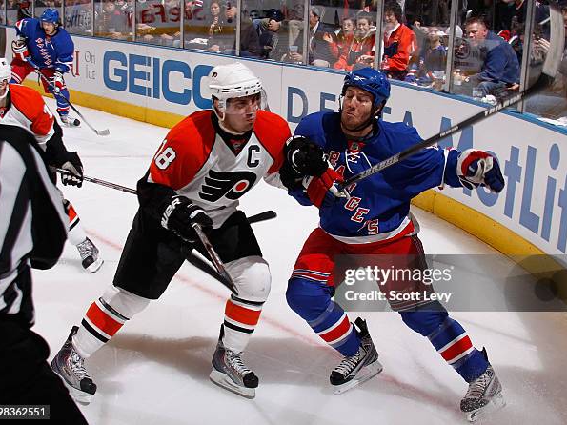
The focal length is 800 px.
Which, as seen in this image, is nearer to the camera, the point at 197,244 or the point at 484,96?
the point at 197,244

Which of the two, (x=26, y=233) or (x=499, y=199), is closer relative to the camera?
(x=26, y=233)

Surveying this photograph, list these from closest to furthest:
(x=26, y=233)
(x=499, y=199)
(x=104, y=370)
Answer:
(x=26, y=233), (x=104, y=370), (x=499, y=199)

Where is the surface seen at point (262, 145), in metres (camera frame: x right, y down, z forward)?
(-0.07, -0.21, 2.56)

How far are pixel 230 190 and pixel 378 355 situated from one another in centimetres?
89

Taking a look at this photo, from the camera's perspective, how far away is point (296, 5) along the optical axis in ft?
20.8

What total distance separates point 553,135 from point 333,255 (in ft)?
4.93

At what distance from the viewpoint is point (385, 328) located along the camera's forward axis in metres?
3.26

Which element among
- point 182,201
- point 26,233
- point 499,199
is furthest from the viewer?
point 499,199

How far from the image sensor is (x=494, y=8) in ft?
14.5

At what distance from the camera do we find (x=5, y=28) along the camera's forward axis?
10.1 m

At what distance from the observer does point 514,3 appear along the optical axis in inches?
165

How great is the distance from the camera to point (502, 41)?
14.2 feet

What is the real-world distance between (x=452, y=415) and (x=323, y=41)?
4.03 metres

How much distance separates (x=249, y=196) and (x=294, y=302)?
2.68 m

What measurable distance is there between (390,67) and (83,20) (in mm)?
4849

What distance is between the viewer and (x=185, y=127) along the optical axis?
8.06ft

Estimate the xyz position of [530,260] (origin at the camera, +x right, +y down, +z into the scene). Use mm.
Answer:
(1177, 229, 3832)

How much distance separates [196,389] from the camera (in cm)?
270

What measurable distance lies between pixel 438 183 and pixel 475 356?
0.57 meters

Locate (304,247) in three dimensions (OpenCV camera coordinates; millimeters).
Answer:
(72, 119, 2746)

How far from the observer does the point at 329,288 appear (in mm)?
2637
